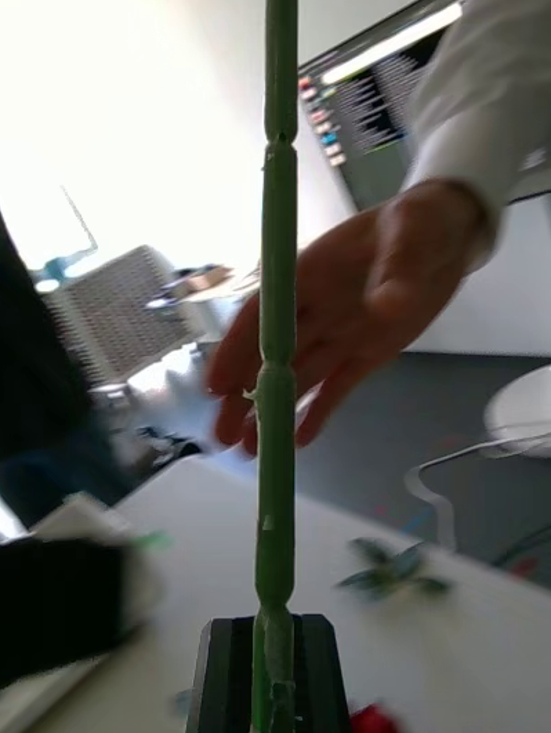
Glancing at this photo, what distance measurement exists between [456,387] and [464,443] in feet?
1.445

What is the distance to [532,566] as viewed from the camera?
4.812 feet

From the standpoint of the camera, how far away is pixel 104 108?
3.640 m

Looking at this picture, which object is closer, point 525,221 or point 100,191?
point 525,221

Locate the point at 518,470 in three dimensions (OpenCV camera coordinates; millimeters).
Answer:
(800, 341, 1811)

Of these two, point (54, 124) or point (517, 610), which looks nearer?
point (517, 610)

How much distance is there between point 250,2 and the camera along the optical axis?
89.04 inches

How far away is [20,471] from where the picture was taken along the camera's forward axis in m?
1.219

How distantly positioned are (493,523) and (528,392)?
627mm

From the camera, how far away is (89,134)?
3.994 metres

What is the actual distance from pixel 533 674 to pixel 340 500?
165.6cm

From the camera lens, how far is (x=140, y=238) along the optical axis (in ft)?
14.420

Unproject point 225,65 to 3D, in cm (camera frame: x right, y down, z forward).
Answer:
(-24.1, -145.9, 259.2)

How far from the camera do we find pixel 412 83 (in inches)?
63.26

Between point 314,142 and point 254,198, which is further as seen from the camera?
point 254,198

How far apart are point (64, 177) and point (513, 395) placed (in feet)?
12.252

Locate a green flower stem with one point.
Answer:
(276, 279)

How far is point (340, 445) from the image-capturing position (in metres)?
2.450
